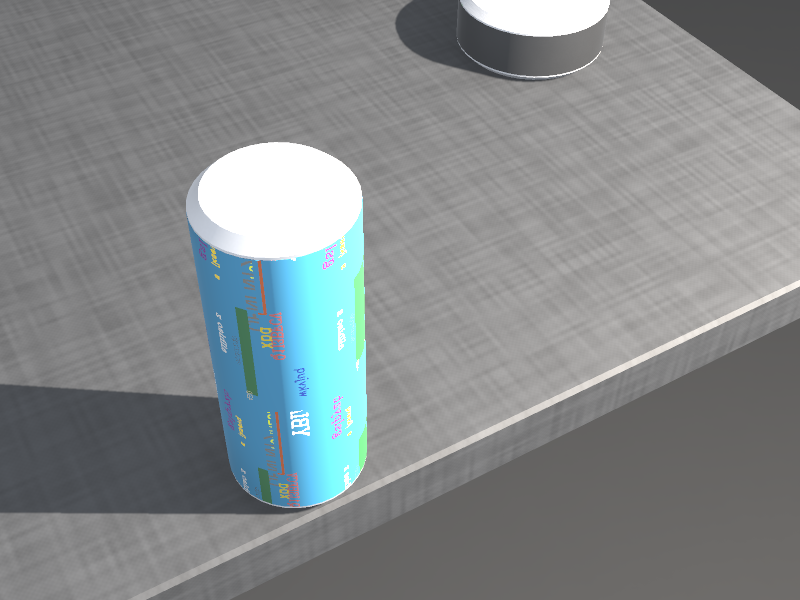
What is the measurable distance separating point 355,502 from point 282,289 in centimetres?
12.3

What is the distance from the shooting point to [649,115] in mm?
576

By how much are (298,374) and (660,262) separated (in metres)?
0.221

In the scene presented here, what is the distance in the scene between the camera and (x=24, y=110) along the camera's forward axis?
57.3 centimetres

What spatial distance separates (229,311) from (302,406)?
0.046 m

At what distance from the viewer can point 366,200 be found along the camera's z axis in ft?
1.717

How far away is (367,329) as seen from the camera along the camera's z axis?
46.2cm

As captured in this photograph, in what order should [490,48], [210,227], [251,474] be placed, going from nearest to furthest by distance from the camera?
1. [210,227]
2. [251,474]
3. [490,48]

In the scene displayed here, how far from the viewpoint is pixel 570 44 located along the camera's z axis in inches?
22.92

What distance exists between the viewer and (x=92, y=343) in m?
0.455

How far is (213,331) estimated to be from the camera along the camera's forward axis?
341mm

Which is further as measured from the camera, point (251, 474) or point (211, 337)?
point (251, 474)

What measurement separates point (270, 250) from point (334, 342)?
0.047 meters

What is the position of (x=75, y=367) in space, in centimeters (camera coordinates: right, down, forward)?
(-13.5, 2.8, 44.5)

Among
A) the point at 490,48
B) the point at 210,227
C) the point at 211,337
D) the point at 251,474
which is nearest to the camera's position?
the point at 210,227

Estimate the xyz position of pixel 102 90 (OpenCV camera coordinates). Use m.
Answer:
(-0.164, -0.115, 0.587)

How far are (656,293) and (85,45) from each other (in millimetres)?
359

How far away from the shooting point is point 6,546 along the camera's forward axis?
38.5cm

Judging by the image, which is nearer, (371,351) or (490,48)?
(371,351)

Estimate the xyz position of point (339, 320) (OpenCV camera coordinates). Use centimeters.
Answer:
(-1.9, 0.6, 33.4)

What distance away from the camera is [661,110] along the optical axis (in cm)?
57.9

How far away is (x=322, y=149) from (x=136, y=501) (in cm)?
22.4

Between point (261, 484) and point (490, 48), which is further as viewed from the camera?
point (490, 48)
